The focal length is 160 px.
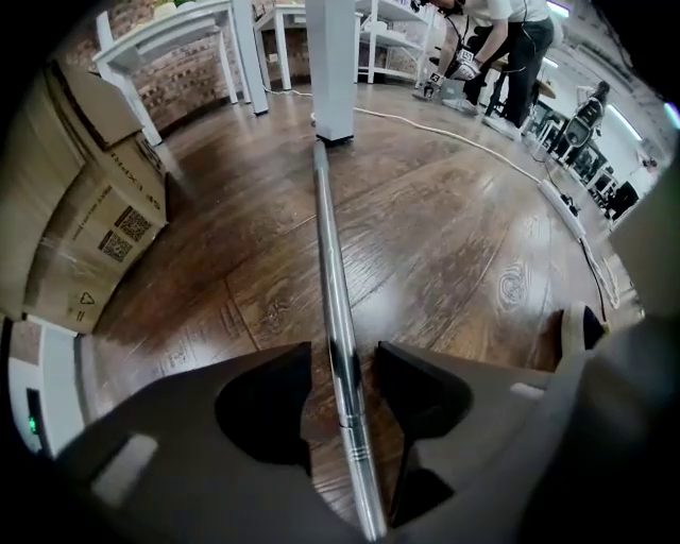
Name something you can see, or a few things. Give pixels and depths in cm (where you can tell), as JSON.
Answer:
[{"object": "handle", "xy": [327, 245], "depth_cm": 14.8}, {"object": "white table leg", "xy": [332, 64]}]

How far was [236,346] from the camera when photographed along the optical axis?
110 millimetres

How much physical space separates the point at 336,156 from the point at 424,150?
0.596 feet

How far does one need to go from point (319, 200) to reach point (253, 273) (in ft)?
0.353

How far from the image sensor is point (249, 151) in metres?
0.254

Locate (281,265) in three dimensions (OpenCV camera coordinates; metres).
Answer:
(-0.056, -0.005, 0.142)

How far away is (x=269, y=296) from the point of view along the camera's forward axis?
12.9 cm

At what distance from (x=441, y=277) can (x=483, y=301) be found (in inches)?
2.07

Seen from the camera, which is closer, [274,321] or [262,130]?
[274,321]

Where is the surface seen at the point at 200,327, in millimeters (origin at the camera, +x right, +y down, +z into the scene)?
(-130, 53, 114)

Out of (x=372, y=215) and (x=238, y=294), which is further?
(x=372, y=215)

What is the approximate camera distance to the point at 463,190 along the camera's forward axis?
19.9cm

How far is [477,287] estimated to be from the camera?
13.2 centimetres

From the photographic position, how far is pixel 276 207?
0.576 ft

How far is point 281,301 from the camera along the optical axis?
12.8 centimetres

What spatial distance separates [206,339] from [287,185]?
0.200m

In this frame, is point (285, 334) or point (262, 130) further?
point (262, 130)

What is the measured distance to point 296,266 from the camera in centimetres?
14.2
